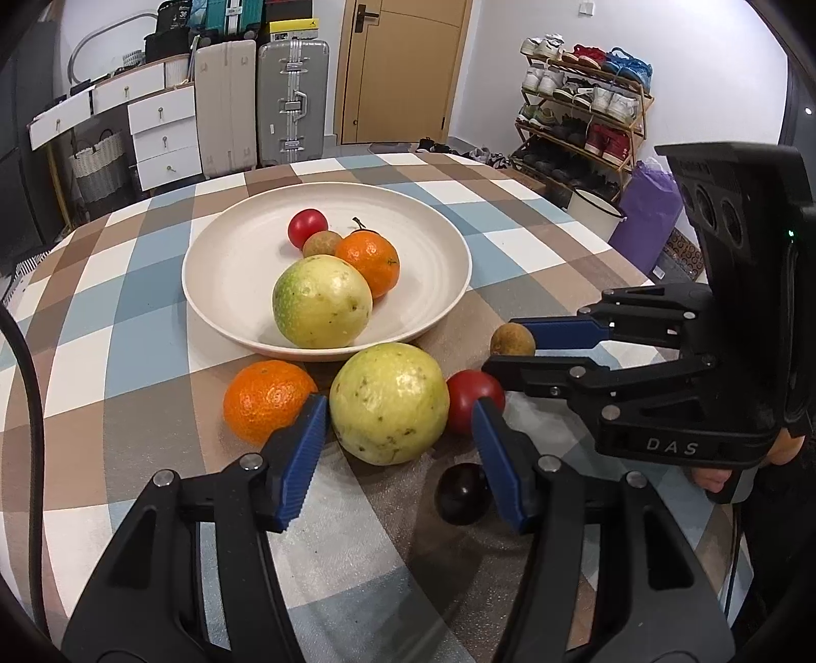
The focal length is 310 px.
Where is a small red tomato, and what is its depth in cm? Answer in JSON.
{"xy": [307, 222], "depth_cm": 20.6}
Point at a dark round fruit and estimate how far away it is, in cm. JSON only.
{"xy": [463, 495], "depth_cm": 10.2}
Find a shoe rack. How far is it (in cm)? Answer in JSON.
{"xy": [636, 132], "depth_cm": 89.4}
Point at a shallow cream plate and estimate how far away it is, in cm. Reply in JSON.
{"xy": [233, 265], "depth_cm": 19.9}
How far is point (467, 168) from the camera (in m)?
0.441
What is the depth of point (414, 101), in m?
1.889
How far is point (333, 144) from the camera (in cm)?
189.8
